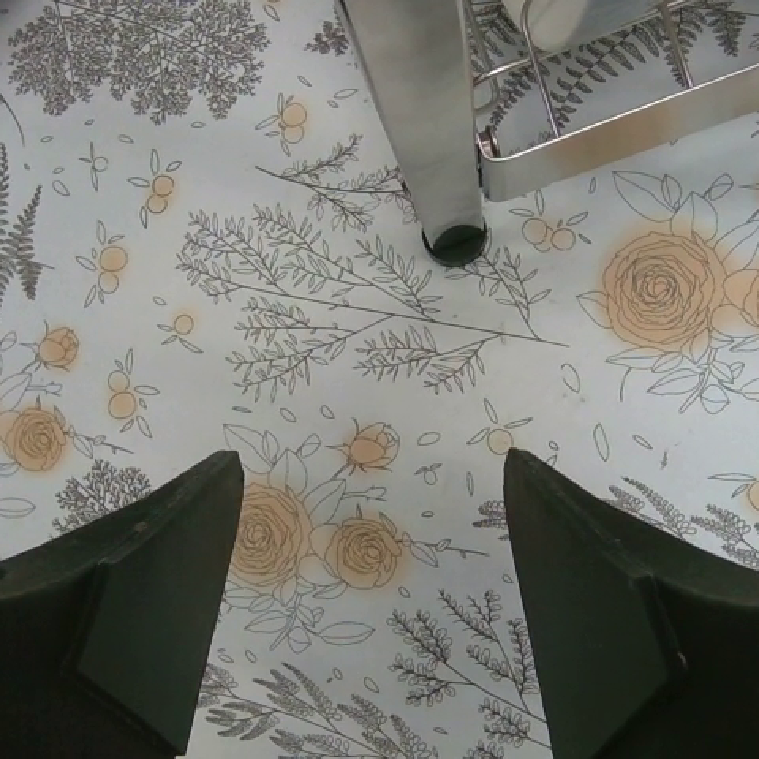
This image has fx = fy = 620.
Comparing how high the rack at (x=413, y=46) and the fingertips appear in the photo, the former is higher.
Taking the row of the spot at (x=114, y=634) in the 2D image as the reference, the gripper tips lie above it.
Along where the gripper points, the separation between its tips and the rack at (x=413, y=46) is 3.3 centimetres.
